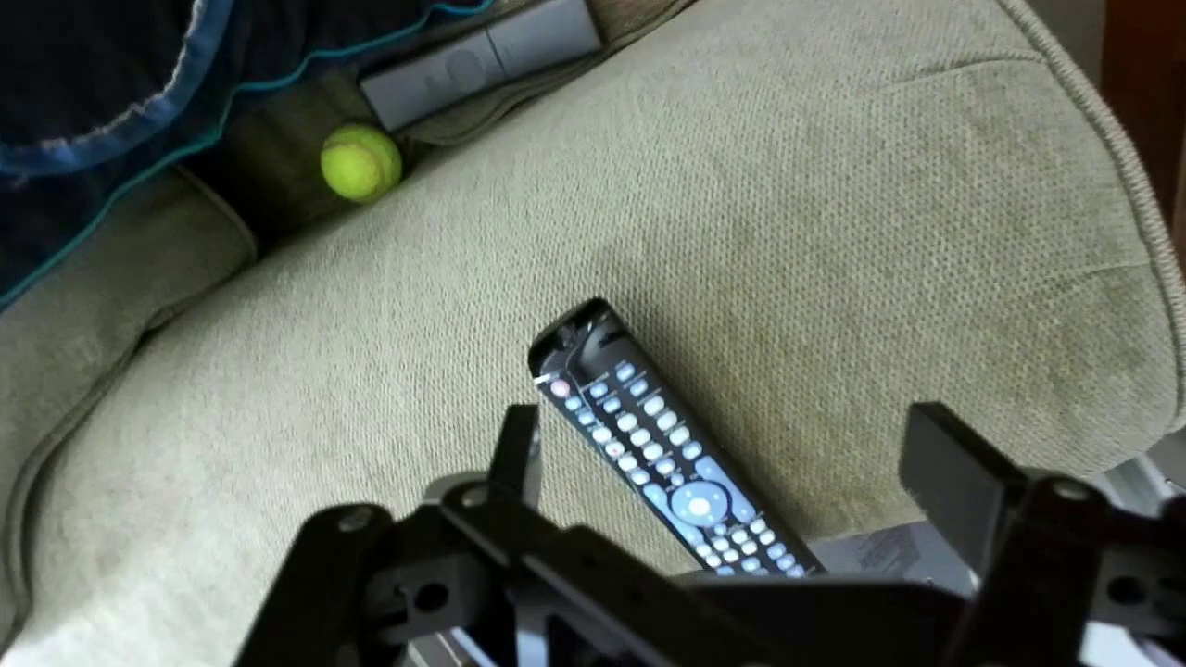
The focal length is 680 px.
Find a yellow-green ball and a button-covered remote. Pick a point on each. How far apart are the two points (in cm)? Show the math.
Yellow-green ball: at (359, 154), depth ~ 54.3 cm
Button-covered remote: at (595, 373), depth ~ 28.4 cm
Gap in the image plane ~ 24.9 cm
Depth gap = 54.3 - 28.4 = 25.9 cm
Straight-line distance = sqrt(gap in the image plane**2 + depth gap**2) = sqrt(24.9**2 + 25.9**2) = 35.9 cm
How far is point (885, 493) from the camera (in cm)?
33.0
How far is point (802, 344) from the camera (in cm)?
30.2
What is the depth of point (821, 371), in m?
0.304
